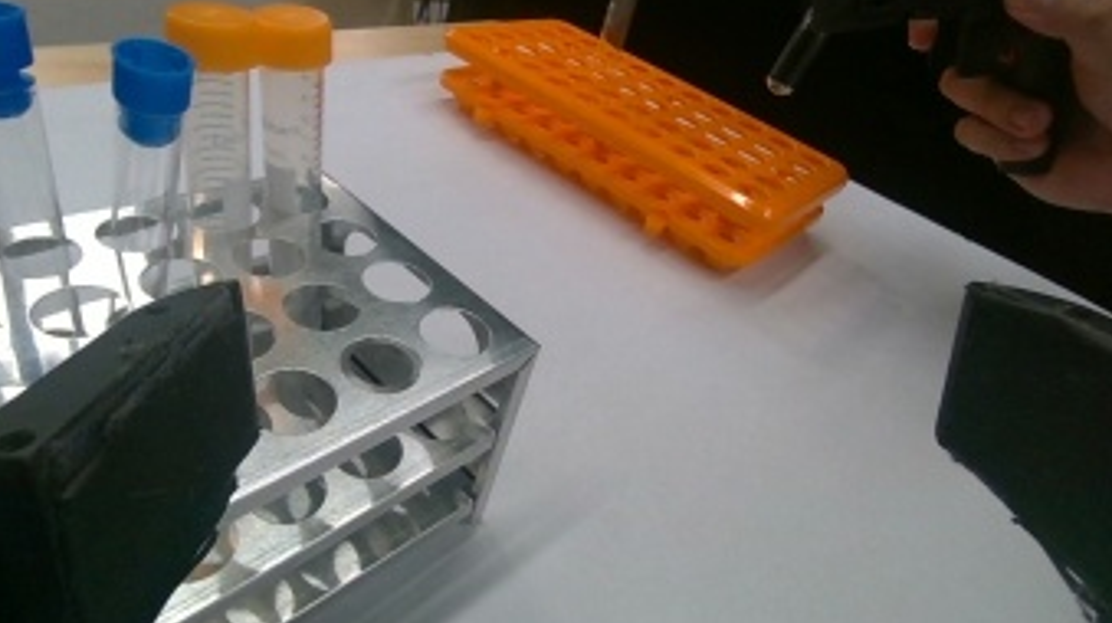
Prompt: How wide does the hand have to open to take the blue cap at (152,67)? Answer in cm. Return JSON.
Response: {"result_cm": 1.5}

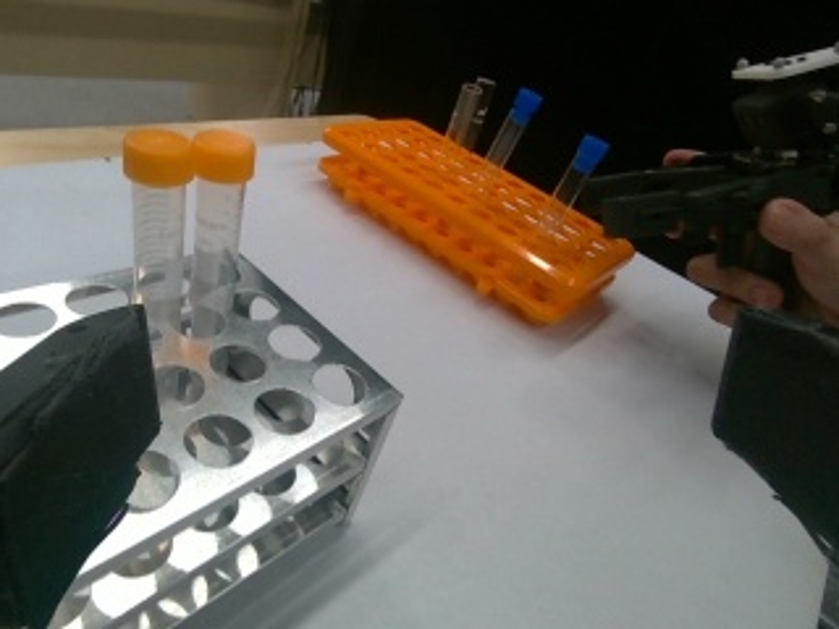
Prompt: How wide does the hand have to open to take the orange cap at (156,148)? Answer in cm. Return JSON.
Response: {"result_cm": 1.9}

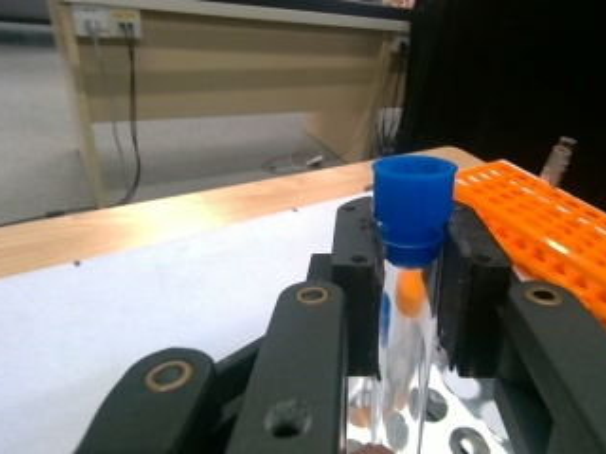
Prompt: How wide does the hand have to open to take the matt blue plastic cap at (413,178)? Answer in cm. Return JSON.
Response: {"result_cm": 1.8}

